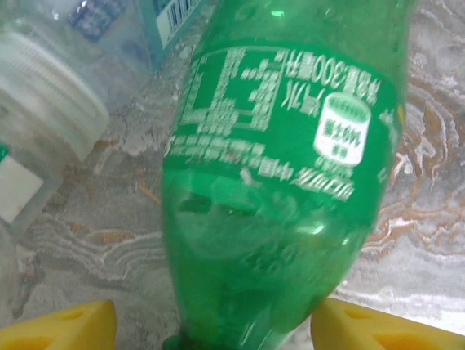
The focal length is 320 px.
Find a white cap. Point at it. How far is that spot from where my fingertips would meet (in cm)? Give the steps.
Where the fingertips would meet: pixel (212, 317), depth ≈ 9.3 cm
White cap: pixel (14, 63), depth ≈ 8.4 cm
Forward = object depth − fingertip depth = 8.4 − 9.3 = -0.9 cm
Right of the fingertips ≈ -5.3 cm
Down from the fingertips ≈ -7.0 cm
Distance = √(forward² + right² + down²) = √((-0.9)² + (-5.3)² + (-7.0)²) = 8.8 cm
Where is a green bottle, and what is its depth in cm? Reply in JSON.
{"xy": [282, 145], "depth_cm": 6.1}
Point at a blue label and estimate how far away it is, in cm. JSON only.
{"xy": [94, 16], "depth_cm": 7.8}
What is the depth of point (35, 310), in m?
0.113
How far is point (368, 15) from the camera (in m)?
0.069
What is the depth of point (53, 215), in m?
0.118
